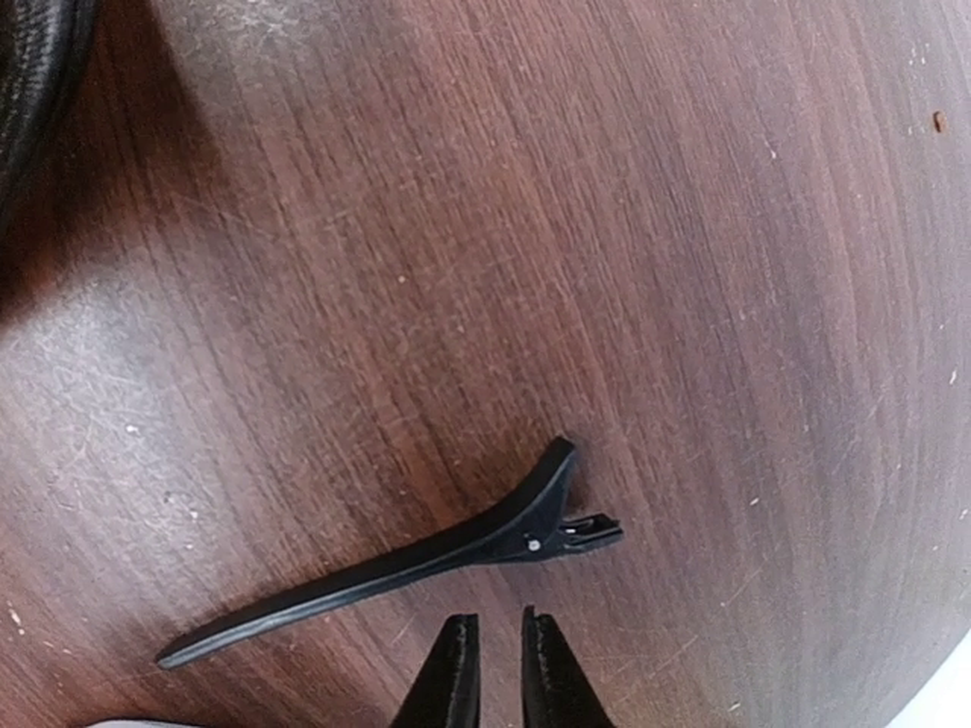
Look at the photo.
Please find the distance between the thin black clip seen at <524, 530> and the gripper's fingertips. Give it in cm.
Around 2.7 cm
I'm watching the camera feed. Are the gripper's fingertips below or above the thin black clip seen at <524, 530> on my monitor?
Below
